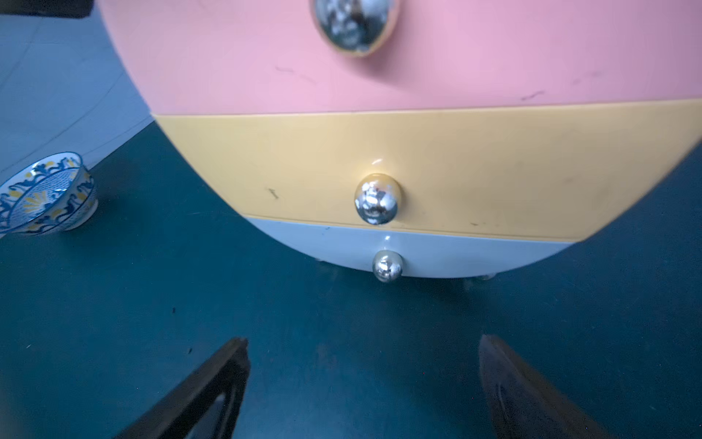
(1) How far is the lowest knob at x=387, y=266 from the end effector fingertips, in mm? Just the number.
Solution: 61
